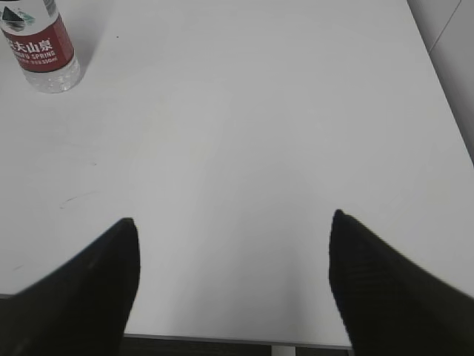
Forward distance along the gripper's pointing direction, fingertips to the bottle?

28.4 centimetres

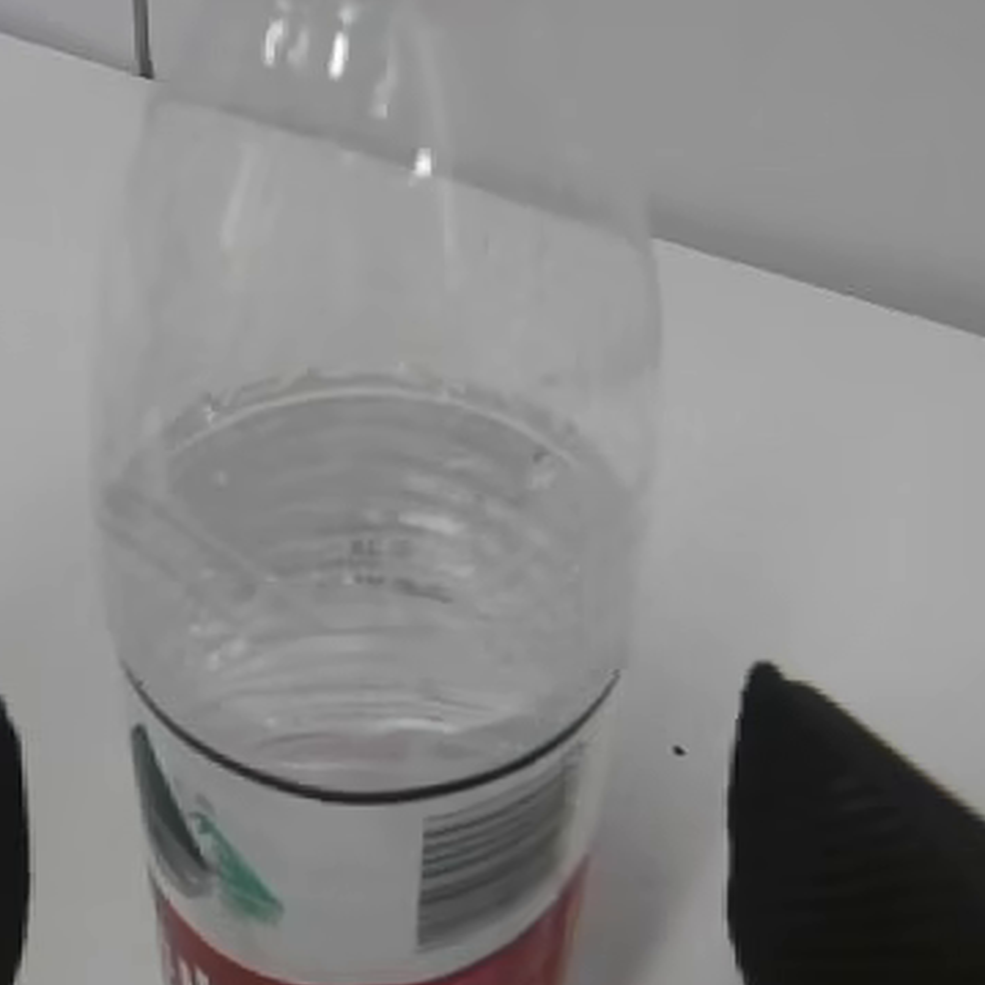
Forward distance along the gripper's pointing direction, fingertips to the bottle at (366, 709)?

1.4 centimetres

